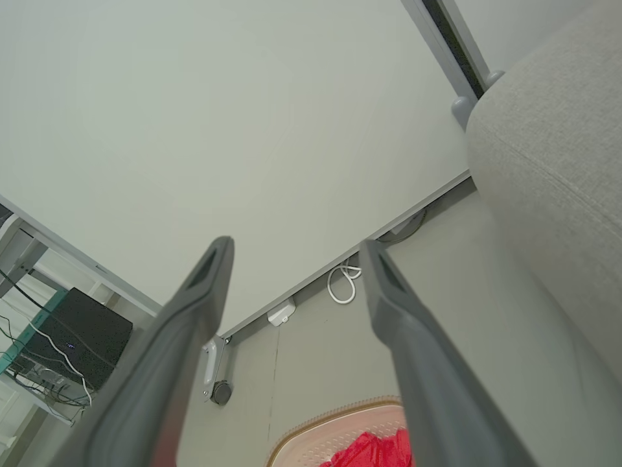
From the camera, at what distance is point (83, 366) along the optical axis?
1.676m

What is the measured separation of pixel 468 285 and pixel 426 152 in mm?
308

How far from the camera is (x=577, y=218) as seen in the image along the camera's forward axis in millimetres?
243

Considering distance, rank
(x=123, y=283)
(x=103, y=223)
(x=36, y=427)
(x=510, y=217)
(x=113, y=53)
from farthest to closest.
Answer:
(x=36, y=427)
(x=123, y=283)
(x=103, y=223)
(x=113, y=53)
(x=510, y=217)

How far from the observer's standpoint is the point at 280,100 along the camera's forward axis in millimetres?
653

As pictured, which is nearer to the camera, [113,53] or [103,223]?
[113,53]

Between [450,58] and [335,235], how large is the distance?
0.464m

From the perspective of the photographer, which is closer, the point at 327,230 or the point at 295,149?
the point at 295,149

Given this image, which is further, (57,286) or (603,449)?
(57,286)

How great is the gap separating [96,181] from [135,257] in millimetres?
229

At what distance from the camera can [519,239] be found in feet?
1.240

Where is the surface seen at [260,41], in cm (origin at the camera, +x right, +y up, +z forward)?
(-9.8, 36.6, 59.5)

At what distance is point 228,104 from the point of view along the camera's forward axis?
653 millimetres

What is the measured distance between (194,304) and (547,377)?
0.577 metres

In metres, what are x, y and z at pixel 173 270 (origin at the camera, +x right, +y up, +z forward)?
(-0.390, -0.106, 0.886)

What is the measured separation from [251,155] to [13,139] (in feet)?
1.767

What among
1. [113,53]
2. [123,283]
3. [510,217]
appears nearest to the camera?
[510,217]

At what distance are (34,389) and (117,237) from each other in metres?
1.411

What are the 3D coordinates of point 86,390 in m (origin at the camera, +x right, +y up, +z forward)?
(-1.189, -0.831, 1.602)

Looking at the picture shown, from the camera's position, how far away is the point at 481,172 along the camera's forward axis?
0.415 metres

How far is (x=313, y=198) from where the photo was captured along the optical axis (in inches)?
30.76

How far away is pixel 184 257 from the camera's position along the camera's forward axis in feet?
2.828

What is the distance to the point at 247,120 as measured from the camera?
672mm
